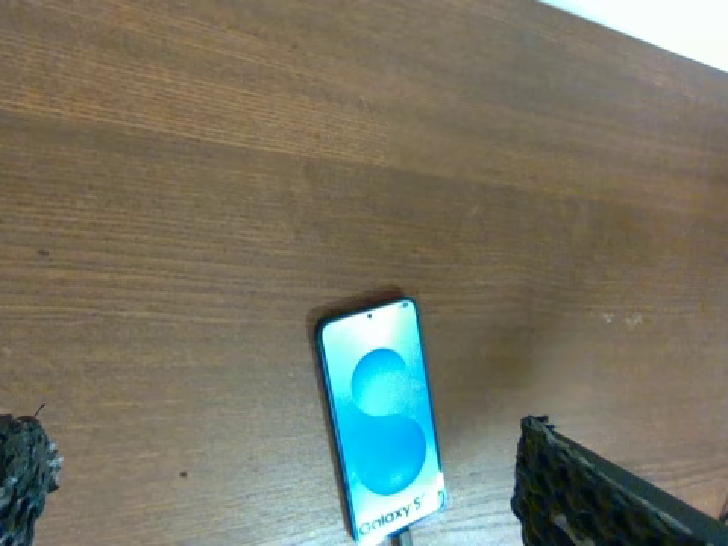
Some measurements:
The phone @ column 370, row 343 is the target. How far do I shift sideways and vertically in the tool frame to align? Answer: In the gripper frame, pointing the fingers straight at the phone @ column 370, row 343 calls for a shift of 5.1 cm to the right and 10.7 cm down.
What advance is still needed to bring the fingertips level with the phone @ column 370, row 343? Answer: 19.5 cm more.
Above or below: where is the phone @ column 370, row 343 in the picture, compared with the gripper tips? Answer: The phone @ column 370, row 343 appears above the gripper tips in the picture.
